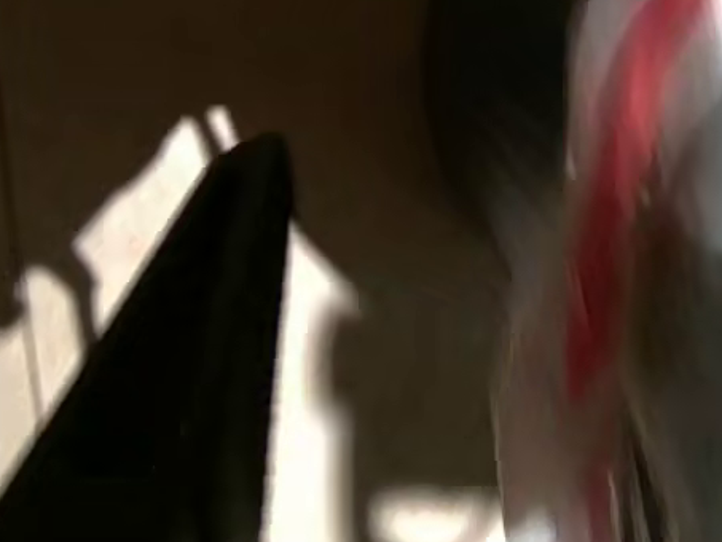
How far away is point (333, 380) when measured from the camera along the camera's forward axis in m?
0.40

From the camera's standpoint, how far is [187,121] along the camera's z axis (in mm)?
352

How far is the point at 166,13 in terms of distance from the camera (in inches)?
13.36

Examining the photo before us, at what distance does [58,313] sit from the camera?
36.9 centimetres

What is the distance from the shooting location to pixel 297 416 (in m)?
0.40

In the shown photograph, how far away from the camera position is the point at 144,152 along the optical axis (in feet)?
1.16

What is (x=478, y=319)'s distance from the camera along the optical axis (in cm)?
39.8

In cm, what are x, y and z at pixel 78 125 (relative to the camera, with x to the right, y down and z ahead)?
(-9.3, -4.9, 34.7)

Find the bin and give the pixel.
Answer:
[493,50]

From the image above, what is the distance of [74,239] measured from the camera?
361 millimetres
